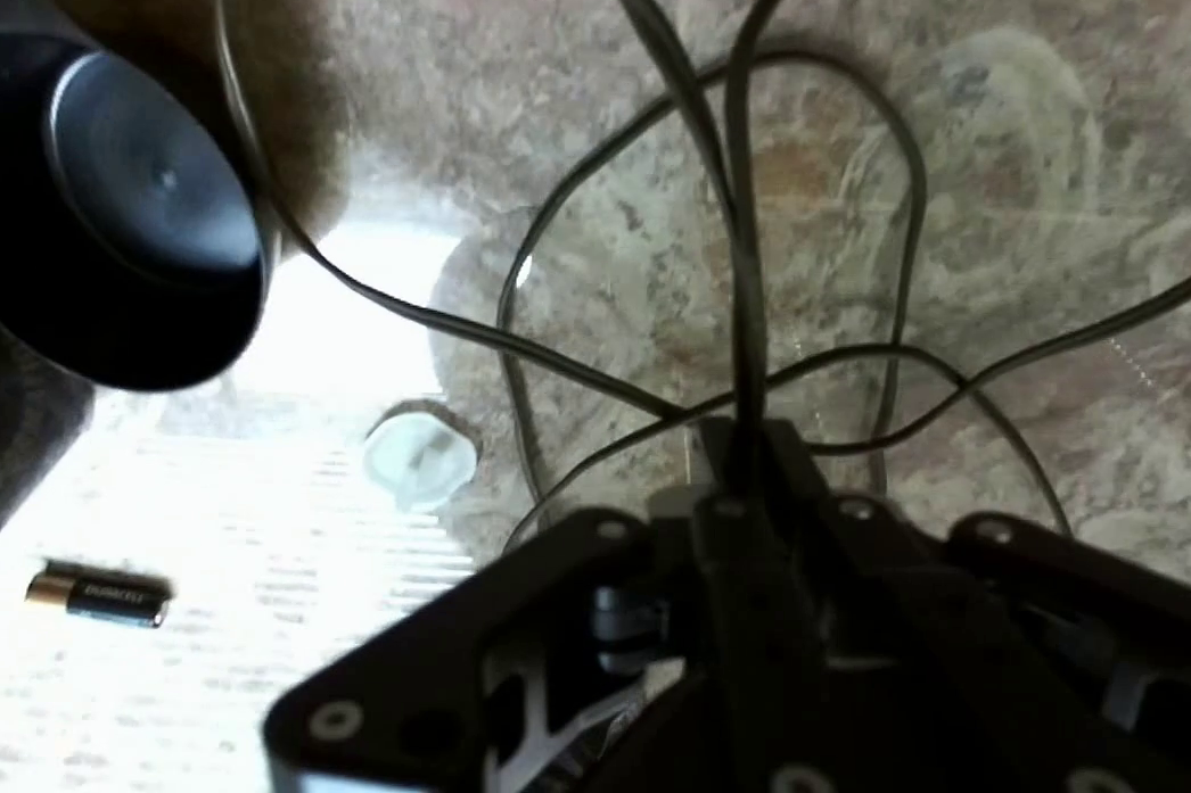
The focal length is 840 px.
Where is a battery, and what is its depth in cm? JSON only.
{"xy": [99, 597], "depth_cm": 31.9}
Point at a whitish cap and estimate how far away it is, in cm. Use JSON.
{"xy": [420, 461], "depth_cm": 28.5}
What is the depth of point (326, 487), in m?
0.295
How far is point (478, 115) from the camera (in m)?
0.220
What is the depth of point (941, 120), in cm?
21.5
